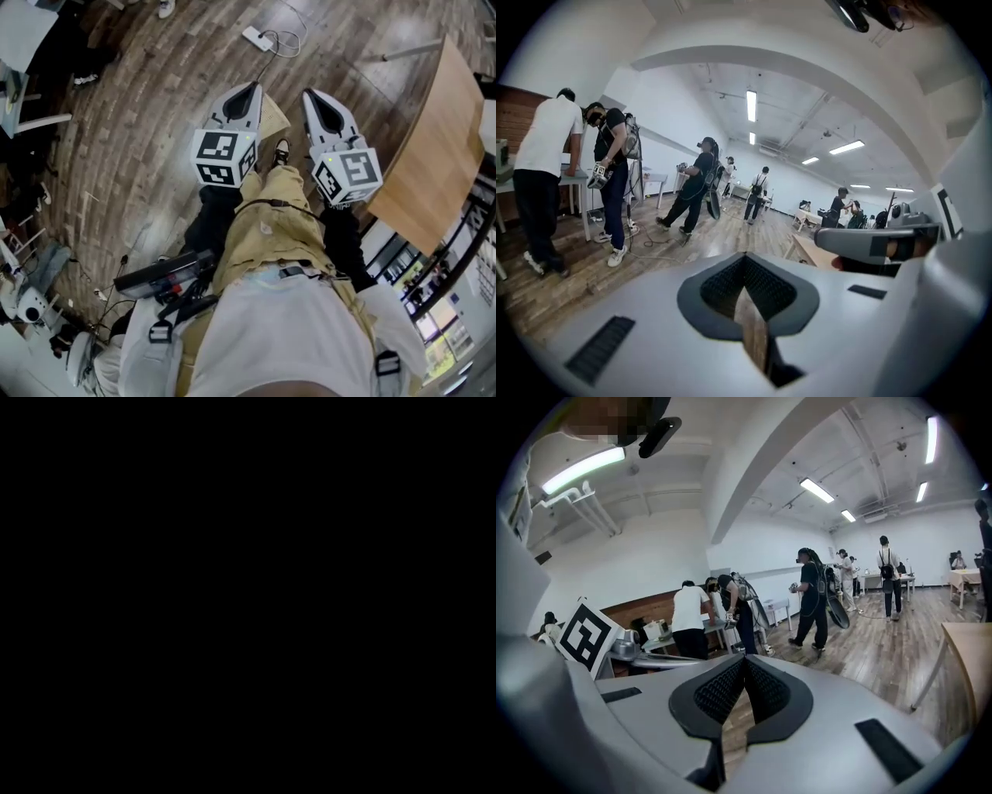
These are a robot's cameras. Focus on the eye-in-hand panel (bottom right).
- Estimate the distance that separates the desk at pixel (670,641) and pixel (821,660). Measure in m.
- 2.07 m
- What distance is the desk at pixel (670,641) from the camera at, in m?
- 1.29 m
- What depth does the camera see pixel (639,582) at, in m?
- 1.60 m
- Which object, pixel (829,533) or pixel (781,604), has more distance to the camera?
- Pixel (829,533)
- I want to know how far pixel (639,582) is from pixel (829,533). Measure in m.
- 7.40 m
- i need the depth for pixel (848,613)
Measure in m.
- 2.60 m
